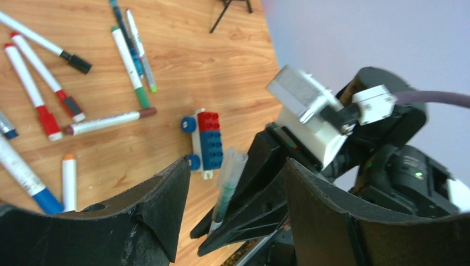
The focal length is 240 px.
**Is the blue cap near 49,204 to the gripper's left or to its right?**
left

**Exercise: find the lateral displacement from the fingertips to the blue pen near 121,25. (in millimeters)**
172 millimeters left

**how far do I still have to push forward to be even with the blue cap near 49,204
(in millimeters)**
around 19 millimeters

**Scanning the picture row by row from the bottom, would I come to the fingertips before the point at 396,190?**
no

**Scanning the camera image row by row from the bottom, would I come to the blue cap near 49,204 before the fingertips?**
yes

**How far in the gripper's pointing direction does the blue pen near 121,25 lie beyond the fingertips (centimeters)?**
around 26.4 centimeters

